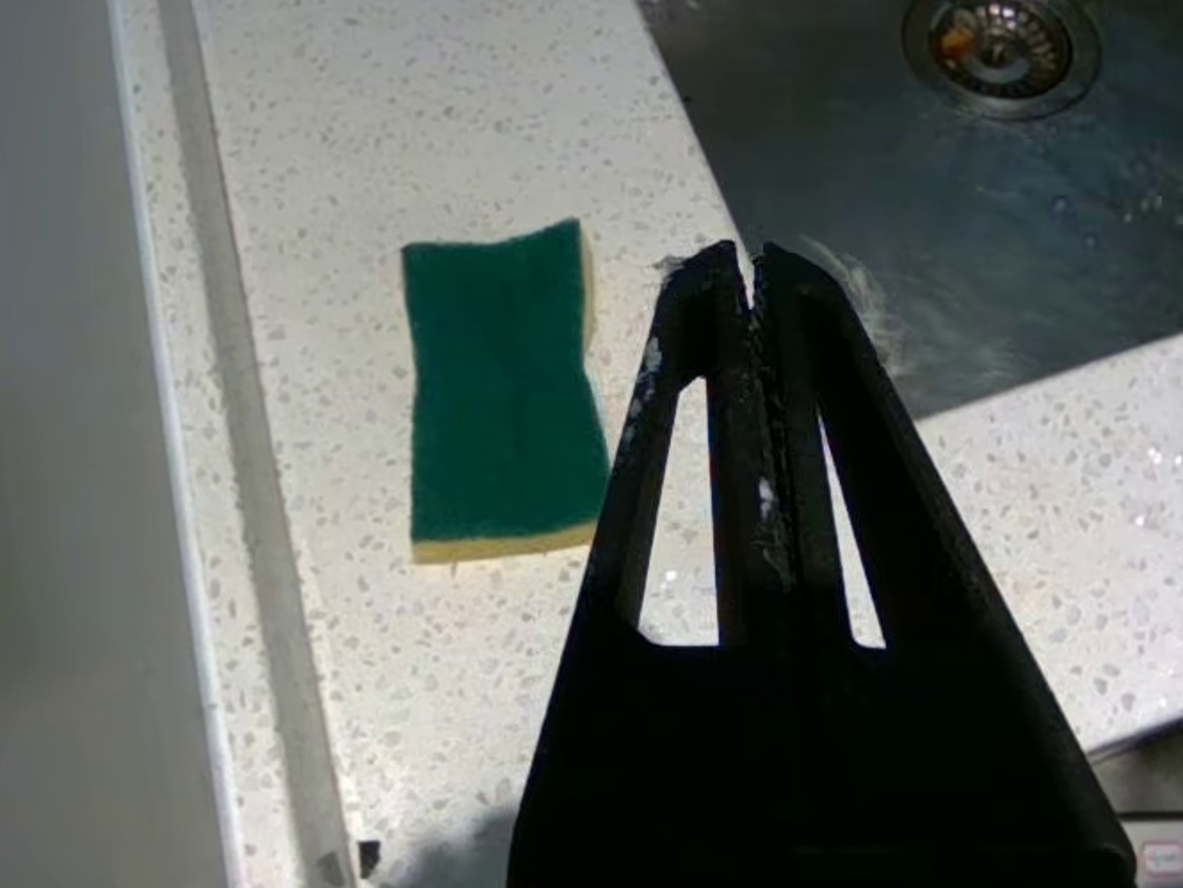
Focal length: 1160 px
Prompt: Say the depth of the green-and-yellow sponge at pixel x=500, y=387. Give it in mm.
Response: About 338 mm from the camera.

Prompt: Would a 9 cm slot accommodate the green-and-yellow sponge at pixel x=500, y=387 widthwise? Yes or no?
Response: Yes

